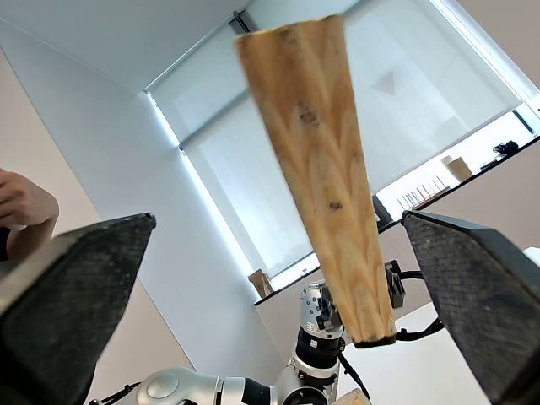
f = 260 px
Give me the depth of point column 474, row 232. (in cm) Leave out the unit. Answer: 6.7
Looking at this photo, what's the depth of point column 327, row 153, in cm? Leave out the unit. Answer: 11.1
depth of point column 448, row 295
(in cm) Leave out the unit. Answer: 7.6
